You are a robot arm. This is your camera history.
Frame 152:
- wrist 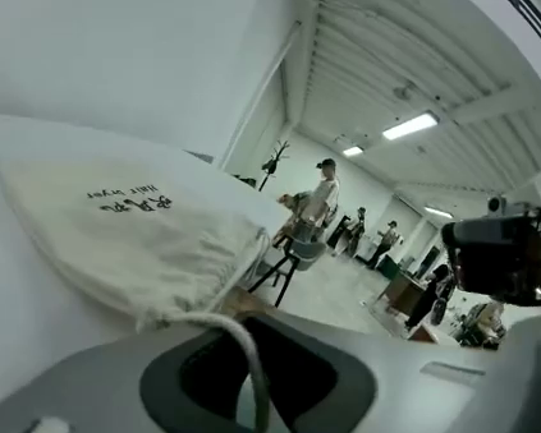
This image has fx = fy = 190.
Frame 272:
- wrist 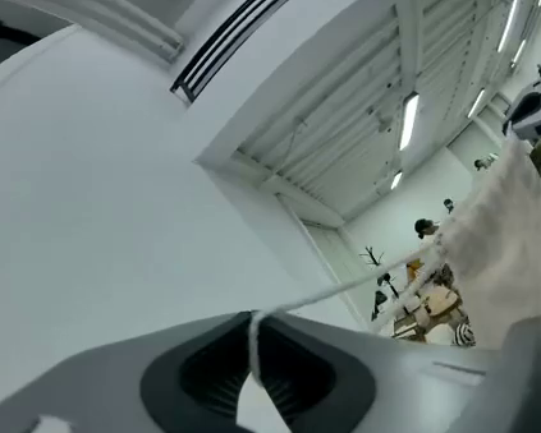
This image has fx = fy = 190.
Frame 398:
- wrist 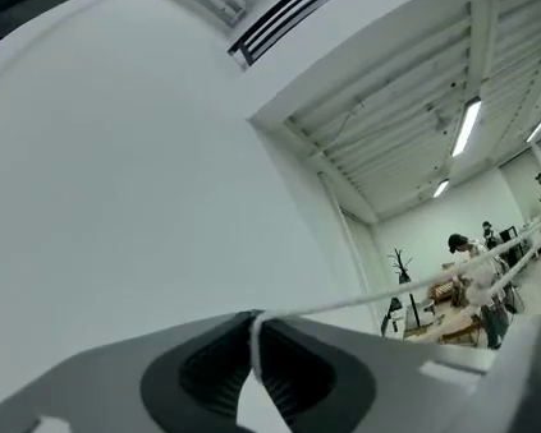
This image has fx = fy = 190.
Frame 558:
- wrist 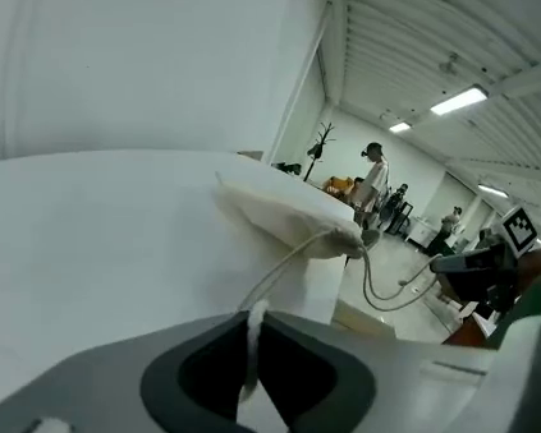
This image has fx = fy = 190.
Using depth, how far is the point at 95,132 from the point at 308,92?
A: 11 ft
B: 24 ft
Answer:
A: 11 ft
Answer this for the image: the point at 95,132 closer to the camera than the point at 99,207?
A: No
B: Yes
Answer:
A: No
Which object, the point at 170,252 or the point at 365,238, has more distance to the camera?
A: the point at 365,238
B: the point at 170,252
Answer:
A: the point at 365,238
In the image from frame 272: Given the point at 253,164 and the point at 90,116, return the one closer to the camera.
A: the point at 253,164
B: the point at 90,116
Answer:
B: the point at 90,116
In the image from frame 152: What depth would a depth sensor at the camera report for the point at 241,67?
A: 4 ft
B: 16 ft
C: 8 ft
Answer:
A: 4 ft
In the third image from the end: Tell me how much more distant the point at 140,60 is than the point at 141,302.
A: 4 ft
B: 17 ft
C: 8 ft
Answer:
A: 4 ft
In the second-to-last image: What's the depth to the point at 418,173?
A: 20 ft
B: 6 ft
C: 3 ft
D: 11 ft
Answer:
D: 11 ft
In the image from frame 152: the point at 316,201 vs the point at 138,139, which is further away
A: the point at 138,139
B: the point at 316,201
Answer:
B: the point at 316,201
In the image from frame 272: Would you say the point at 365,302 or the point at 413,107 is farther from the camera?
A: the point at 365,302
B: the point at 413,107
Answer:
A: the point at 365,302
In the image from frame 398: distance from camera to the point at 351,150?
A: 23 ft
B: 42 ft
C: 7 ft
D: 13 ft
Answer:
C: 7 ft
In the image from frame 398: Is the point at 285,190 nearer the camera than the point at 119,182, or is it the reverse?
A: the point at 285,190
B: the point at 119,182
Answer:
B: the point at 119,182
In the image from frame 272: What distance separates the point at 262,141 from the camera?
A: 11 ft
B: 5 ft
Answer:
B: 5 ft
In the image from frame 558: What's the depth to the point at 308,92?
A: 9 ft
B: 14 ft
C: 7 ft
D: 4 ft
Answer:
A: 9 ft
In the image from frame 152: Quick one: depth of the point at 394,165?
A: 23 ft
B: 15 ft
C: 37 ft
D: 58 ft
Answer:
B: 15 ft
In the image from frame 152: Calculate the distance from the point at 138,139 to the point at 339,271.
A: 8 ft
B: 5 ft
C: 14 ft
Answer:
C: 14 ft
